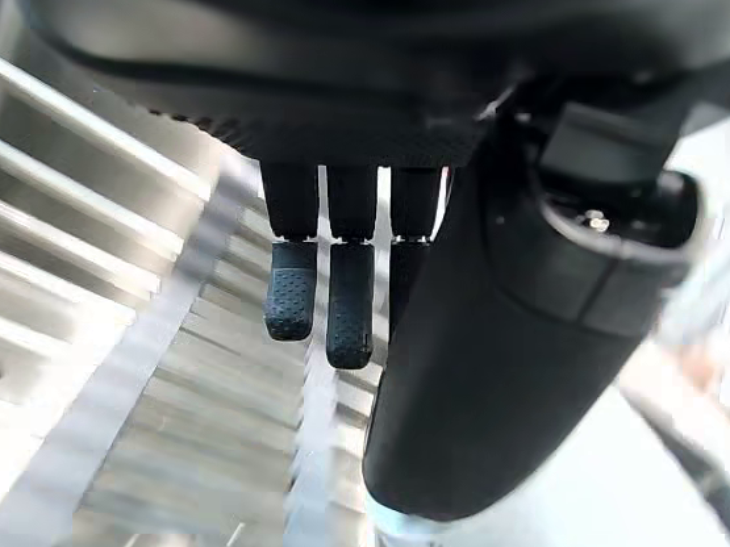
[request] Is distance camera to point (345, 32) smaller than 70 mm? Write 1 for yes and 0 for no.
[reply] 1
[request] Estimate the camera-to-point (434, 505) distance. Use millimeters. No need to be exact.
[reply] 75 mm
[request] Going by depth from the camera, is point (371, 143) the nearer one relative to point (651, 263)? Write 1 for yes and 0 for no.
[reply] 0
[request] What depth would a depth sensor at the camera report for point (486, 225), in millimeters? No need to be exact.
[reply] 53 mm
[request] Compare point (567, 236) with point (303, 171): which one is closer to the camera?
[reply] point (567, 236)
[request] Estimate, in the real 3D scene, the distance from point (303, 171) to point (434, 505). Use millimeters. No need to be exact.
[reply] 98 mm
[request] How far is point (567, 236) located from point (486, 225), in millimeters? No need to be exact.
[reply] 11 mm
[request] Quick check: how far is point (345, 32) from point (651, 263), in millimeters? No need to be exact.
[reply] 44 mm
